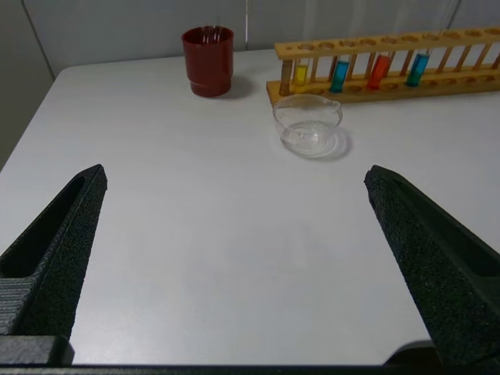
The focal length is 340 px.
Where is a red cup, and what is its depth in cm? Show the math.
Position in the image: (206, 56)
Opposite edges: (207, 26), (207, 97)
Span in the image = 97 - 26 = 71 px
True span ≈ 11.4 cm
Depth = focal length · true span / span in the image = 340 · 11.4 / 71 = 54.6 cm
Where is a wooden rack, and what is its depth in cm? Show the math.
Position in the image: (498, 76)
Opposite edges: (404, 33), (409, 97)
Span in the image = √((409 - 404)² + (97 - 33)²) = 64 px
True span ≈ 9.4 cm
Depth = focal length · true span / span in the image = 340 · 9.4 / 64 = 49.9 cm
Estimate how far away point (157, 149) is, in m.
0.469
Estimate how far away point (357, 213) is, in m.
0.361
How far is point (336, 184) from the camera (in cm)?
39.5
